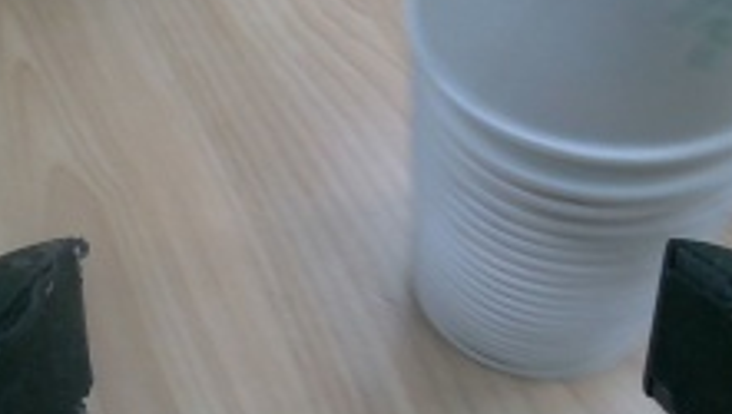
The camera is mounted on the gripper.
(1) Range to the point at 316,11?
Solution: Around 286 millimetres.
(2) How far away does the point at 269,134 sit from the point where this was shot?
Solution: Roughly 255 millimetres from the viewpoint.
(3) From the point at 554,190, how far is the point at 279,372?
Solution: Close to 113 millimetres.
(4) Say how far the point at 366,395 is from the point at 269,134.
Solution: Estimated: 101 millimetres.
